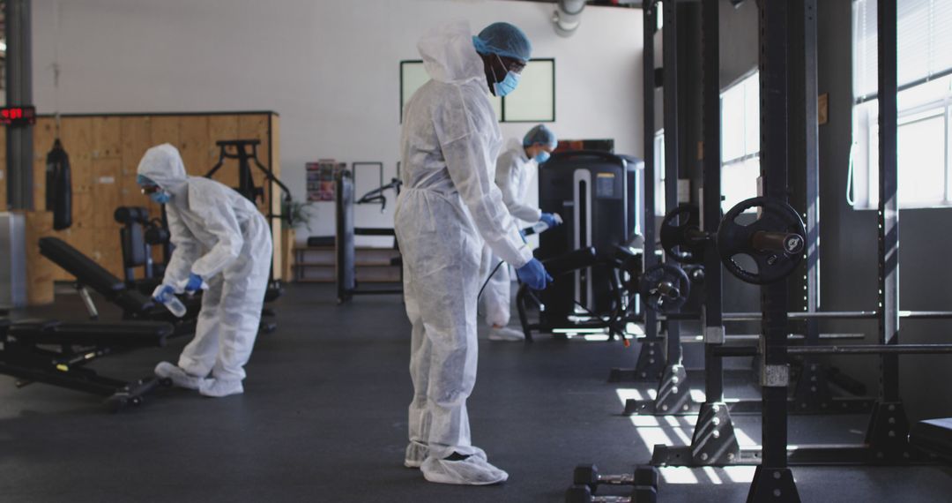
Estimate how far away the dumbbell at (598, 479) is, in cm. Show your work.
Edge pixels: (573, 476), (658, 476)
Physical span ≈ 26.1 cm
Span in the image = 658 − 573 = 85 px
Focal length ≈ 840 px
Depth = focal length × physical span / span in the image = 840 × 26.1 / 85 = 257.9 cm
